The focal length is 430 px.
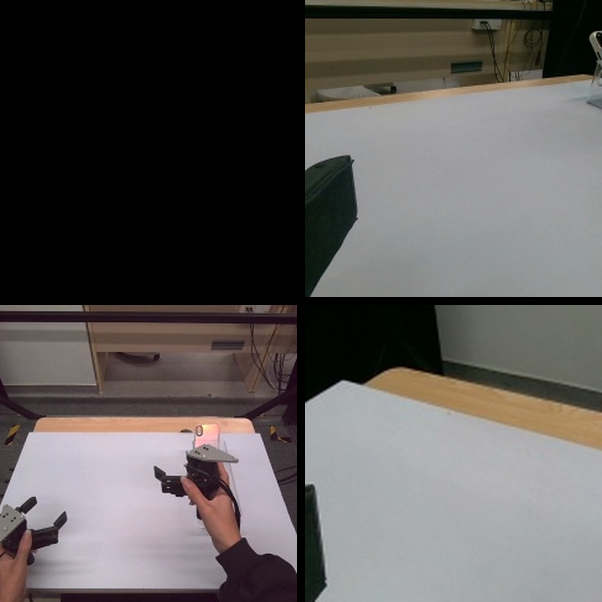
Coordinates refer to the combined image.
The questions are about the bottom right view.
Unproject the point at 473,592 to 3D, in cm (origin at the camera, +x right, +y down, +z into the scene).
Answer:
(1.5, 10.1, 31.0)

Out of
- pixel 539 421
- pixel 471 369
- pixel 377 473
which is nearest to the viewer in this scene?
pixel 377 473

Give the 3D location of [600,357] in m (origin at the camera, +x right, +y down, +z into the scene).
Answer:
(0.511, -0.330, 1.480)

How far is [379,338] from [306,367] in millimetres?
302

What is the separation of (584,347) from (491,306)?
0.384 metres

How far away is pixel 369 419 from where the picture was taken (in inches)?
21.06

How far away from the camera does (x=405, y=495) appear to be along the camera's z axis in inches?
16.18

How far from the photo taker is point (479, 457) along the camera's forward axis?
441 mm

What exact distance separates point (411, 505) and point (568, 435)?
0.200 metres

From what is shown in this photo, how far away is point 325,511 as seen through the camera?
40.9 cm

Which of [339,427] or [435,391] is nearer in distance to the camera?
[339,427]

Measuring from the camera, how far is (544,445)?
1.444ft

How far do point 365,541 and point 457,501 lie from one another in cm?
8.7

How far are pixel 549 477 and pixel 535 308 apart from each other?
4.090 feet

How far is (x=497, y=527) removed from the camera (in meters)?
0.360

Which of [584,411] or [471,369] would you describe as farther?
[471,369]

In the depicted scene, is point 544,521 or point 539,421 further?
point 539,421

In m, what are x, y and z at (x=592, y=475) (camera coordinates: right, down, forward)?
(0.129, 0.020, 0.392)

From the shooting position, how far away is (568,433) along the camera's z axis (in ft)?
1.595

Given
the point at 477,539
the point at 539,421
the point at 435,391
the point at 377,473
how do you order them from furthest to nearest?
the point at 435,391, the point at 539,421, the point at 377,473, the point at 477,539

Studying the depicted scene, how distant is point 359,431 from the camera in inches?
20.32

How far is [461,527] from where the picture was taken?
36.6cm

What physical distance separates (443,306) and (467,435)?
139.9cm
